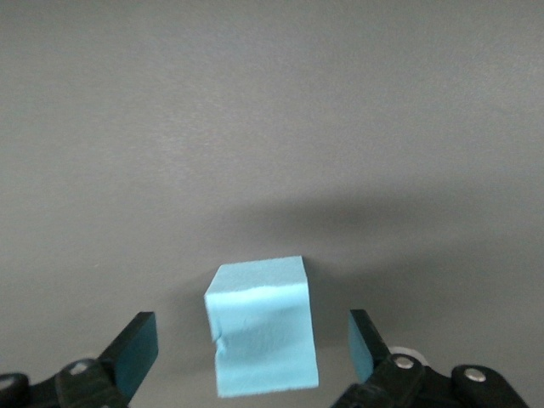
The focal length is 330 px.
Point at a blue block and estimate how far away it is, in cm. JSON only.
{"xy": [262, 336], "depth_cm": 17.3}
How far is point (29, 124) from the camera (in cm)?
22.4
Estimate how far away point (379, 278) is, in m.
0.234
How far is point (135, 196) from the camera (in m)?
0.229
